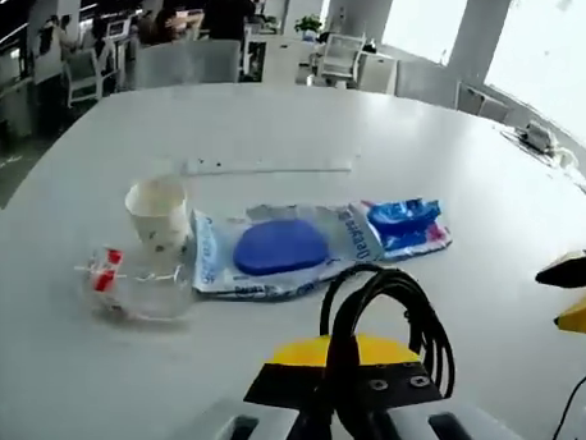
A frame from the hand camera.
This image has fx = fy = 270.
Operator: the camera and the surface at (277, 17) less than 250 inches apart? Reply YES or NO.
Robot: YES
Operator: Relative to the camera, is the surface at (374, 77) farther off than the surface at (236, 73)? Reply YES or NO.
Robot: YES
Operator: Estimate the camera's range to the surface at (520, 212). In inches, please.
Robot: Looks like 17.4 inches.
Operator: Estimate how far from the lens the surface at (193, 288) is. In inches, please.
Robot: I'd say 10.2 inches.
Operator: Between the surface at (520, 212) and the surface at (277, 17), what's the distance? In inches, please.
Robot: It comes to 231.7 inches.
